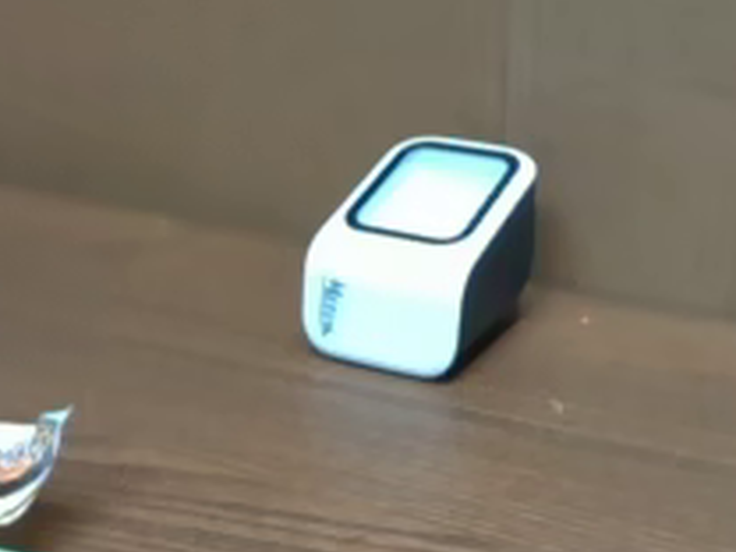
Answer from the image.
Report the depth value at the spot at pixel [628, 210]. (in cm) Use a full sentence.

Looking through the camera, the spot at pixel [628, 210] is about 64.4 cm away.

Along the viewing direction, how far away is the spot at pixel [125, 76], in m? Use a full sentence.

Seen from the camera, the spot at pixel [125, 76] lies at a depth of 0.823 m.

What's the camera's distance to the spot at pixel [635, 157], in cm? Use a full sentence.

The range from the camera to the spot at pixel [635, 157] is 63.1 cm.

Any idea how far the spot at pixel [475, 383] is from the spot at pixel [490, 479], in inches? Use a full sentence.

The straight-line distance between the spot at pixel [475, 383] and the spot at pixel [490, 479] is 3.5 in.

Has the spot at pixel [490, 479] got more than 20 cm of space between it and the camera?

Yes

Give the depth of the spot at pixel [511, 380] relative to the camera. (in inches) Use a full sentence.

The range from the camera to the spot at pixel [511, 380] is 22.3 in.

